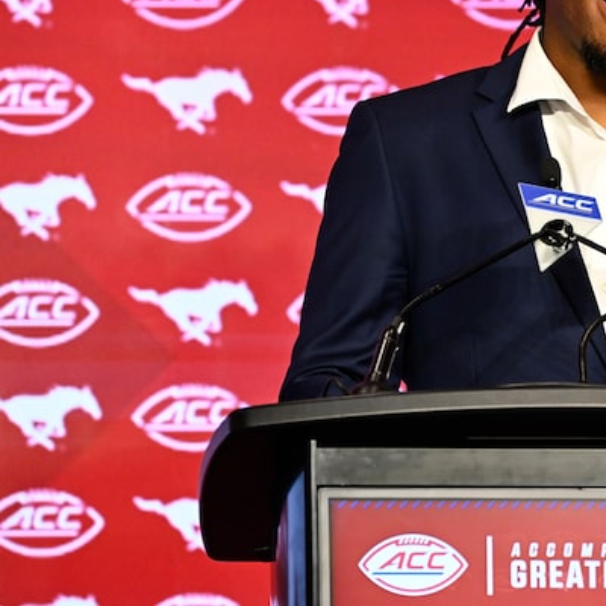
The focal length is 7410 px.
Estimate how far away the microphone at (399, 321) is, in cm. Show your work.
Opposite edges: (355, 390), (567, 222)
Actual span across the line of sight ≈ 22.9 cm
Span in pixels = √((567 − 355)² + (390 − 222)²) = 270 px
Distance = focal length × actual span / span in pixels = 7410 × 22.9 / 270 = 628.5 cm
